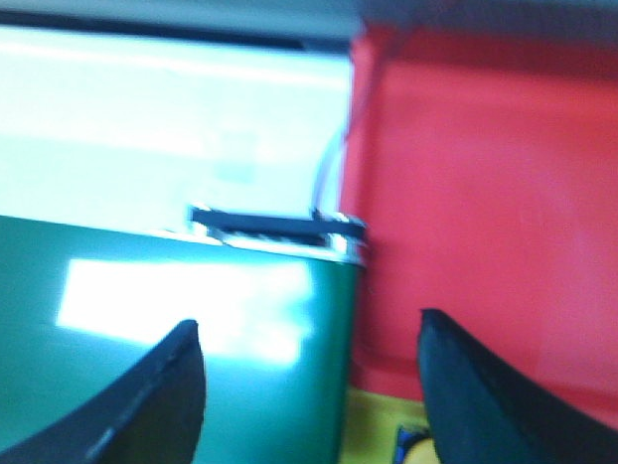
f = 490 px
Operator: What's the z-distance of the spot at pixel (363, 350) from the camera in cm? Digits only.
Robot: 33.0
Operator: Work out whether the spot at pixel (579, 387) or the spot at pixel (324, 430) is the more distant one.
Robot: spot at pixel (579, 387)
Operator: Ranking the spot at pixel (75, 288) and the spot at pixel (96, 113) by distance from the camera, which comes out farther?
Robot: spot at pixel (96, 113)
